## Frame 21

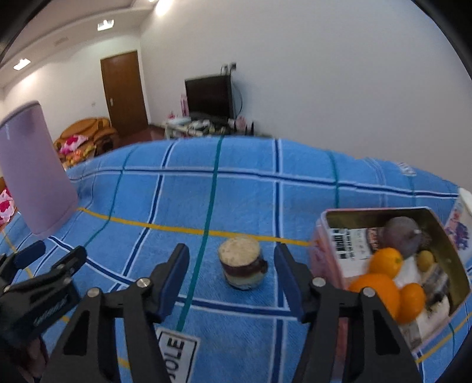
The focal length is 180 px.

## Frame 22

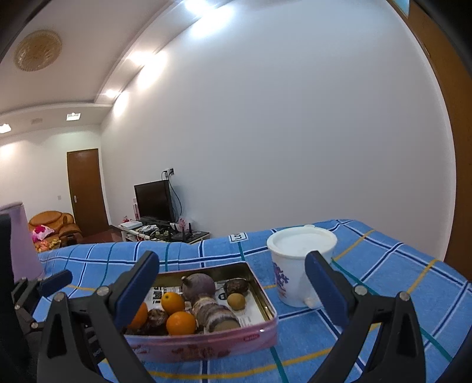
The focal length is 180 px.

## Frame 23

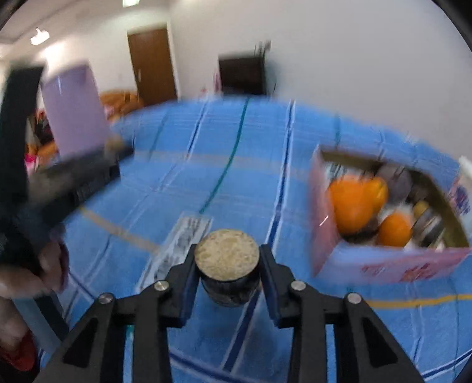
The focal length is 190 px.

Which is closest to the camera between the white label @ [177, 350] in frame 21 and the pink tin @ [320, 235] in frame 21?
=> The white label
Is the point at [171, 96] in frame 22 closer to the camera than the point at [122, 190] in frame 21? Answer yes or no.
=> No
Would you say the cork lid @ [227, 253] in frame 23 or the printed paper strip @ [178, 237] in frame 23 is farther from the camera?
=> The printed paper strip
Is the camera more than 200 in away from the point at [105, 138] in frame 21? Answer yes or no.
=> No
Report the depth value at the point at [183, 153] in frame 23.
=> 11.9 in
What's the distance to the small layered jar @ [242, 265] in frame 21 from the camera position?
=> 5.1 in
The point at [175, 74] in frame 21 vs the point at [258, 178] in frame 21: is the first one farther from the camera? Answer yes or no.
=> Yes
